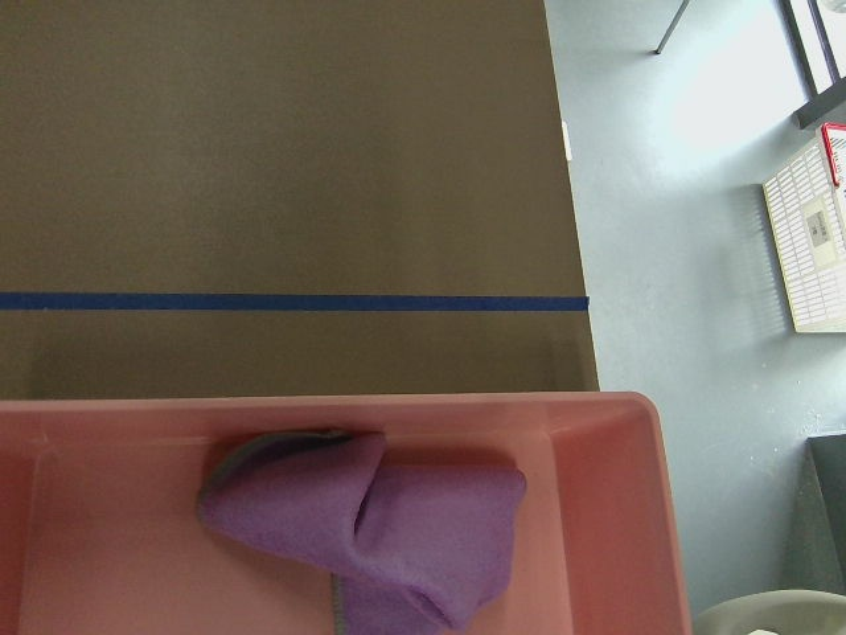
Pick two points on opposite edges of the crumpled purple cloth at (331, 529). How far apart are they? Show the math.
True span ≈ 17.4 cm
Edges: (199, 505), (510, 562)
Span in the image = √((510 - 199)² + (562 - 505)²) = 316 px
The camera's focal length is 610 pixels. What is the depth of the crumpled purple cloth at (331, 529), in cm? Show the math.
Depth = focal length · true span / span in the image = 610 · 17.4 / 316 = 33.6 cm
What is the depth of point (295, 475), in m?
0.32
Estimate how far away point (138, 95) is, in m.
0.39
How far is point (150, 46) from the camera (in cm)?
40.4
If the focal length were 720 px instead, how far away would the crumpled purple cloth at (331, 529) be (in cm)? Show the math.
Depth = focal length · true span / span in the image = 720 · 17.4 / 316 = 39.6 cm
